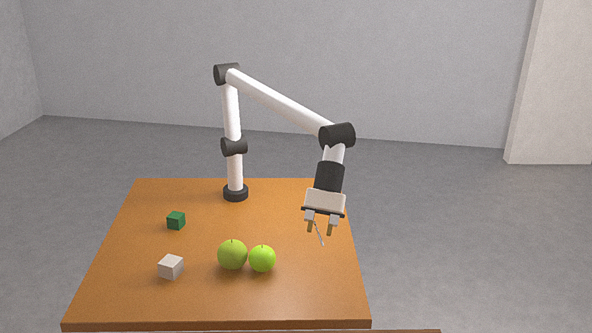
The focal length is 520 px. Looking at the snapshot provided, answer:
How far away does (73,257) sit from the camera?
8.498 ft

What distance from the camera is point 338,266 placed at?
53.72 inches

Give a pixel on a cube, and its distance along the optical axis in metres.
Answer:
[176,220], 1.489 metres

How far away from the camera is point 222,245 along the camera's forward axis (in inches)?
52.15

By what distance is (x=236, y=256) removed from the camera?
4.284ft

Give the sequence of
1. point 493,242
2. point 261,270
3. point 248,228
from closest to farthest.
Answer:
point 261,270 → point 248,228 → point 493,242

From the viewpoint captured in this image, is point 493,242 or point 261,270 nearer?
point 261,270

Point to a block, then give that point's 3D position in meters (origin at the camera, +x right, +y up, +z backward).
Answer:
(170,267), at (-0.310, -0.249, -1.283)

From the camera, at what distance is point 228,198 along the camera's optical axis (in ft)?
5.411

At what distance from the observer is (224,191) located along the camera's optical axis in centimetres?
165.5

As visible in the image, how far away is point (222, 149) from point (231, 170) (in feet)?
0.230

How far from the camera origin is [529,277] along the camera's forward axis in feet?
8.244

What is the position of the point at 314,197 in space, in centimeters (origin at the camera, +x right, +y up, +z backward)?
(4.1, -7.1, -116.6)

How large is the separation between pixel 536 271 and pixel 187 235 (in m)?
1.863

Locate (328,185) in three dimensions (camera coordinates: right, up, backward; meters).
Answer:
(0.074, -0.042, -1.167)

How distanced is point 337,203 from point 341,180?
5.9 centimetres

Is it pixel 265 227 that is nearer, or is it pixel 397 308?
pixel 265 227

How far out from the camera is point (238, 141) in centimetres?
158.5

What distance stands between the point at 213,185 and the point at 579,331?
1661 mm
